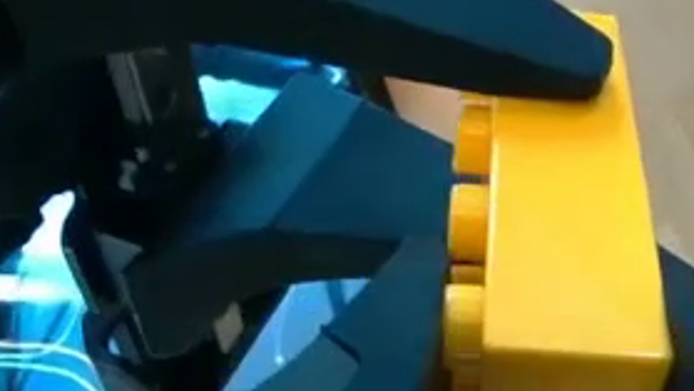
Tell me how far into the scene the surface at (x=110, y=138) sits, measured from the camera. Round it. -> Somewhere near 16 cm.
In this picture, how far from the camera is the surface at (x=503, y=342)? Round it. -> About 8 cm from the camera.
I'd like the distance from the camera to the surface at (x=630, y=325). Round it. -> It's about 8 cm away.
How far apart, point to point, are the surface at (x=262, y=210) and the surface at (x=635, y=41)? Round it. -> Approximately 35 cm.
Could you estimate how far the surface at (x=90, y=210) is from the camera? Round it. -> About 16 cm from the camera.
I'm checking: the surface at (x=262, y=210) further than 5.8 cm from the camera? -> yes
